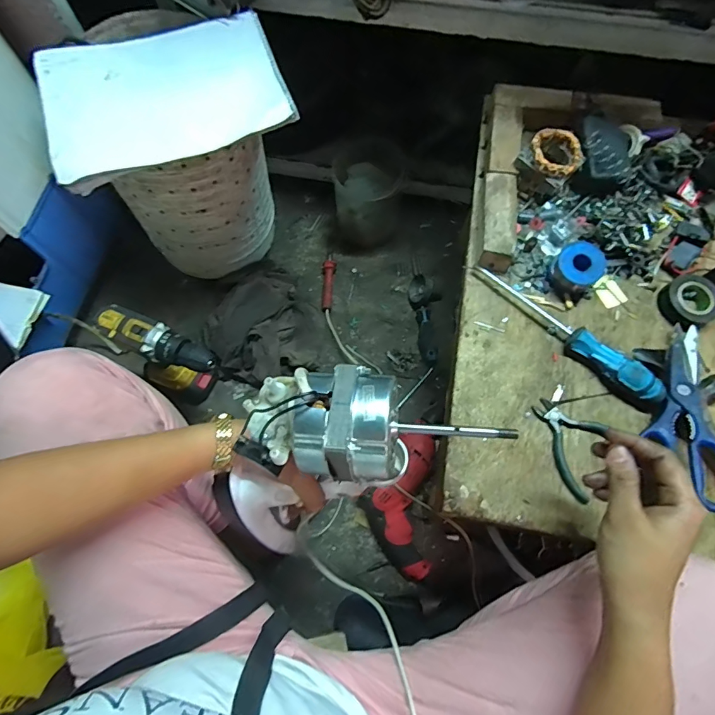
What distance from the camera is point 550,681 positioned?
14.46 inches

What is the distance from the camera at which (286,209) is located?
0.988 metres

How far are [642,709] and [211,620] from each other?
1.163ft

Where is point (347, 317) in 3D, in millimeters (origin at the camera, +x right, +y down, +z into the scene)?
(-21, -83, 900)

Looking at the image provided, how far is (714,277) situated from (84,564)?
0.739m

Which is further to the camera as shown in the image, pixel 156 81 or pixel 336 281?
pixel 336 281

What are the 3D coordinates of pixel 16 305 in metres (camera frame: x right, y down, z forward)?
(-0.540, -0.082, 0.674)

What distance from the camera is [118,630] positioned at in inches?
15.18

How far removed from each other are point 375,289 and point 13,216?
631 millimetres

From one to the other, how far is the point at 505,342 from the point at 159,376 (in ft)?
1.959

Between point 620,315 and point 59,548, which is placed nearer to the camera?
point 59,548

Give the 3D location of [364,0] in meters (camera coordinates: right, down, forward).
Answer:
(0.009, -0.486, 0.589)

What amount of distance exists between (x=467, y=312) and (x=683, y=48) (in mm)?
477

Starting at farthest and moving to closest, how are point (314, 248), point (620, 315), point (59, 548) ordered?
point (314, 248) > point (620, 315) > point (59, 548)

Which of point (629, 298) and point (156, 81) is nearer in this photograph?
point (629, 298)

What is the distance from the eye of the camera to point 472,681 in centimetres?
40.2

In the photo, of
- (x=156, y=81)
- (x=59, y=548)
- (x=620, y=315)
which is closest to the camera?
(x=59, y=548)

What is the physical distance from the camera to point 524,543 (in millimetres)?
663

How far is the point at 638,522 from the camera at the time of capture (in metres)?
0.307

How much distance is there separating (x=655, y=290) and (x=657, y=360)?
0.317 ft

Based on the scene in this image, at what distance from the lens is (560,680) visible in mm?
364

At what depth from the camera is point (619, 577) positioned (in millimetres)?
302

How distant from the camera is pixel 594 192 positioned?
574 mm
